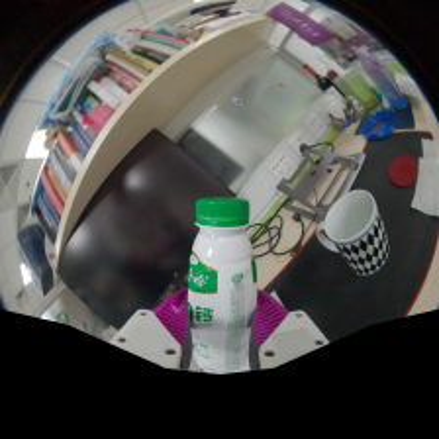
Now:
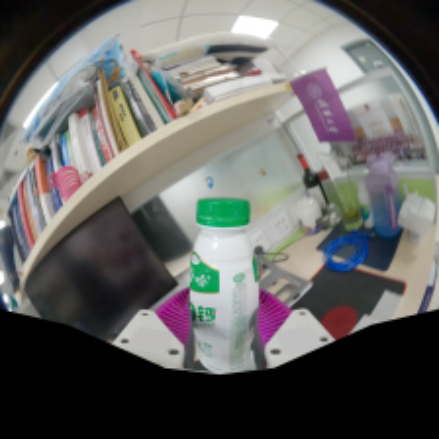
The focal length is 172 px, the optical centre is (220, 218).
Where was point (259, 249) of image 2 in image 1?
[304, 146]
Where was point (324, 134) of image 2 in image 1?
[311, 39]
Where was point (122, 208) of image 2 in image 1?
[160, 136]
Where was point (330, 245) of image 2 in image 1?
[365, 127]
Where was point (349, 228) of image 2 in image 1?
[374, 112]
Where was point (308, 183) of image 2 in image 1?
[323, 86]
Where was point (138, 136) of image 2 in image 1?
[161, 66]
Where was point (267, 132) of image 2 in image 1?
[269, 56]
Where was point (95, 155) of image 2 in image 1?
[124, 93]
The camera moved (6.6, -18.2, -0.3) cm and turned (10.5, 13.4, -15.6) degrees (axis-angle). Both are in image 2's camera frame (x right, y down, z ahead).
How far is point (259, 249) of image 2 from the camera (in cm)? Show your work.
Match in image 1: (304, 146)
Lens distortion: too large to triangulate
Estimated depth ≈ 57.0 cm
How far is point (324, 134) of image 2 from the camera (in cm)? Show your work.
Match in image 1: (311, 39)
Lens distortion: too large to triangulate
Estimated depth ≈ 35.8 cm
